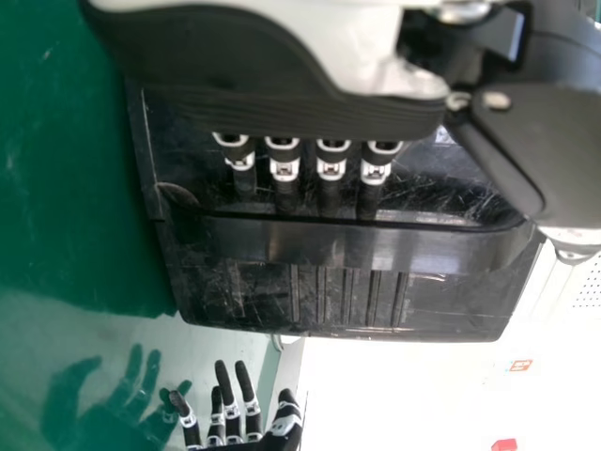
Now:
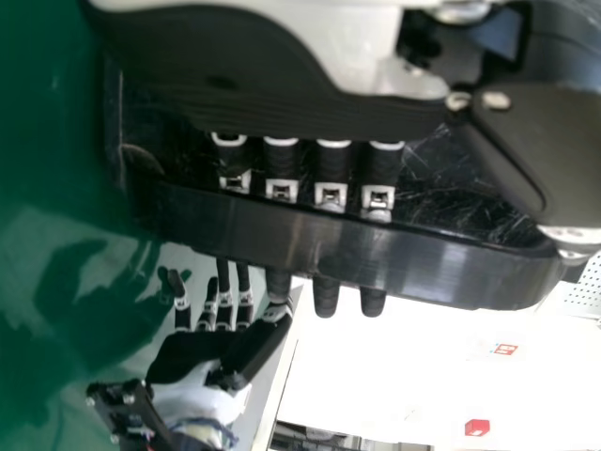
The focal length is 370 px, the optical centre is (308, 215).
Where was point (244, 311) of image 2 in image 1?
[252, 420]
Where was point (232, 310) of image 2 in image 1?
[240, 420]
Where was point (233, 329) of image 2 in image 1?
[244, 440]
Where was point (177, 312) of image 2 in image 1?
[185, 430]
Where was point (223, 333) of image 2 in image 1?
[236, 445]
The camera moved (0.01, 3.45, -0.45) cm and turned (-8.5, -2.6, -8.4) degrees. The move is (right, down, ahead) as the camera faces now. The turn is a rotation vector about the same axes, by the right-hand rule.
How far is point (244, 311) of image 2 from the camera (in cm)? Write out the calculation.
In image 1: (252, 420)
Lens distortion: too large to triangulate
Depth ≈ 27.3 cm
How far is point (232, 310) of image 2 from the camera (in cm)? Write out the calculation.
In image 1: (240, 420)
Lens distortion: too large to triangulate
Depth ≈ 26.8 cm
